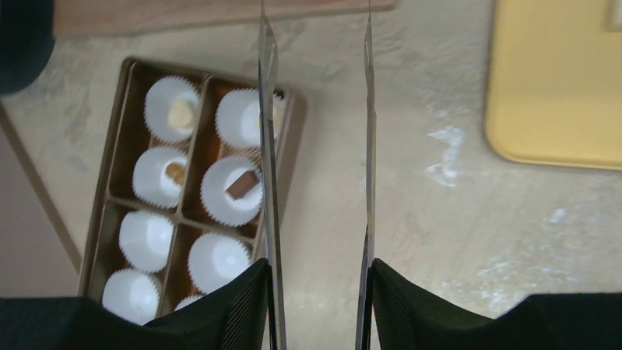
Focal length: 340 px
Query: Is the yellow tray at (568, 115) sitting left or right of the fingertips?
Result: right
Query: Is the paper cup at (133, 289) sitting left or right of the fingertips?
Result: left
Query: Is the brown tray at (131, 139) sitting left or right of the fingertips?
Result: left
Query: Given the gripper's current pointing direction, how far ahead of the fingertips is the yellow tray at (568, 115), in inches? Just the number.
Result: 7.3
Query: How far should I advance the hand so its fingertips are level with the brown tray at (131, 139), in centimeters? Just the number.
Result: 23.7
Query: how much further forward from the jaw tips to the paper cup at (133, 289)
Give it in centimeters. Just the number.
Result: 13.1
